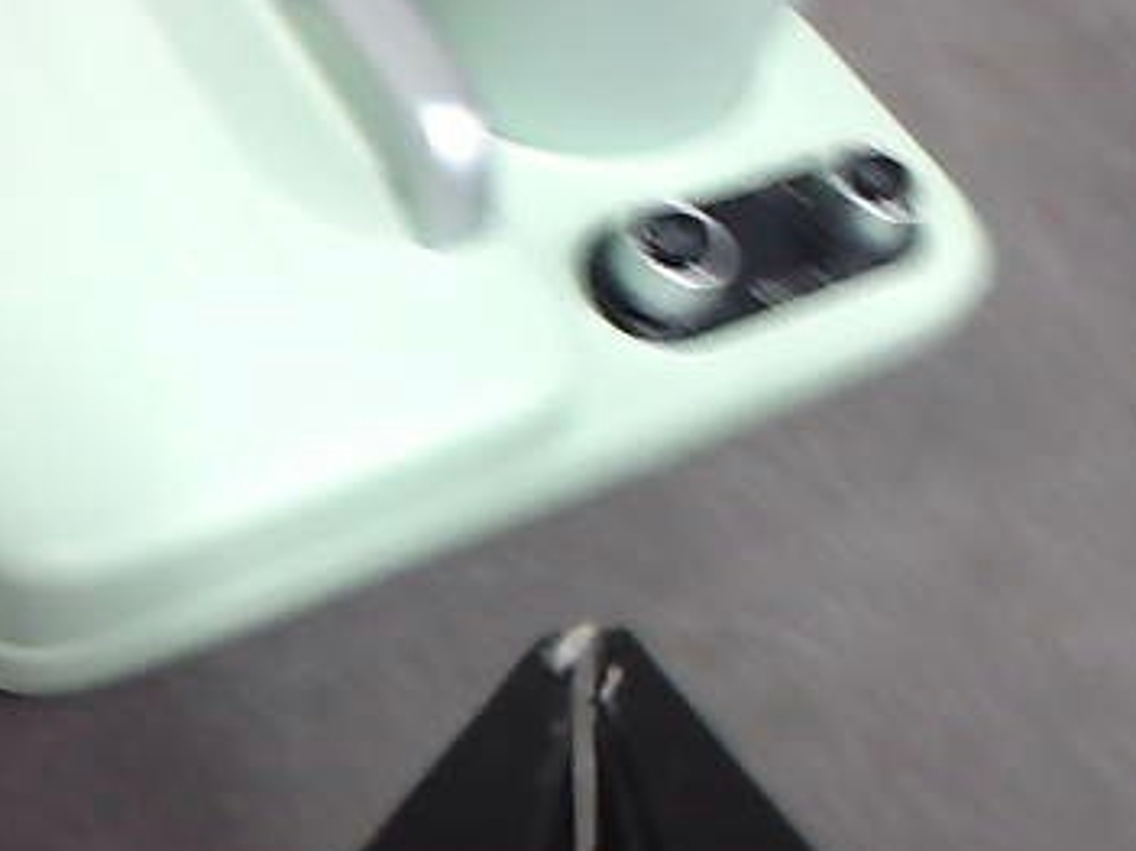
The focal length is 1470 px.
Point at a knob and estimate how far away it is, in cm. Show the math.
Location: (671, 263)
Edges: (627, 309), (714, 222)
Apparent span = sqrt((714 - 627)^2 + (309 - 222)^2) = 123 px
True span ≈ 3.8 cm
Distance from the camera = focal length * true span / apparent span = 1470 * 3.8 / 123 = 45.4 cm
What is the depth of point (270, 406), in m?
0.348
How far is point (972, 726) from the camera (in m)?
0.444
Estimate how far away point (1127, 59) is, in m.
0.690
